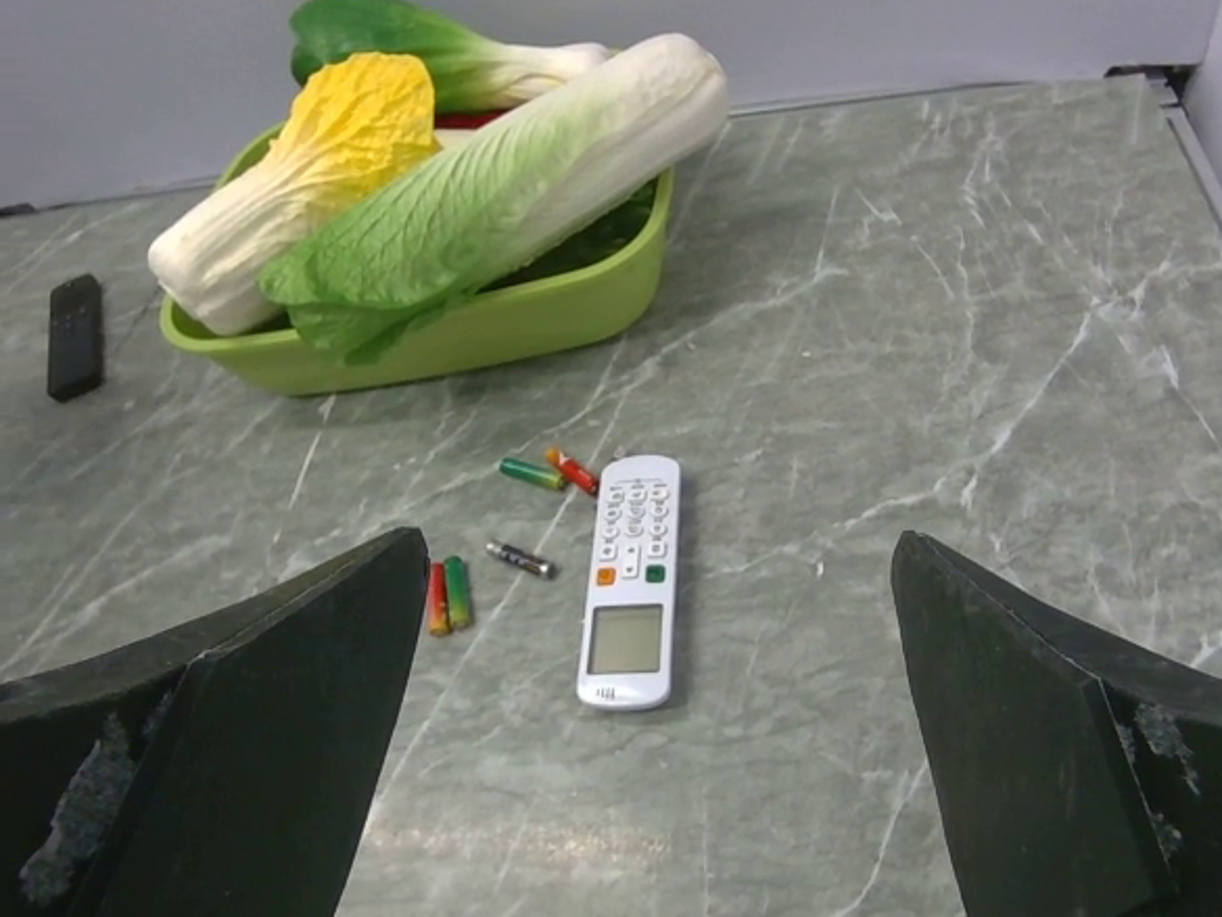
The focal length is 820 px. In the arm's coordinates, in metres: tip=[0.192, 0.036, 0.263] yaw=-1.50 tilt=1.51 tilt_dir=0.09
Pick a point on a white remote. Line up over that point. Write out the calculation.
White remote: pixel (623, 673)
Where the gripper would land: (796, 841)
Offset right in the picture ≈ -0.076 m
Offset up in the picture ≈ 0.074 m
Picture right, in the arm's axes = (cos(yaw), sin(yaw)) = (cos(-1.50), sin(-1.50)) = (0.071, -0.997)
Picture up, in the arm's axes = (-sin(yaw), cos(yaw)) = (0.997, 0.071)
Move = offset right · picture right + offset up · picture up = -0.076 · (0.071, -0.997) + 0.074 · (0.997, 0.071) = (0.068, 0.081) m
Goal = tip + move = (0.192, 0.036) + (0.068, 0.081) = (0.260, 0.117) m
Length of the move = √(0.068² + 0.081²) = 0.106 m
Lined up before moving (within 0.02 m)? 0.106 ≥ 0.02, so no
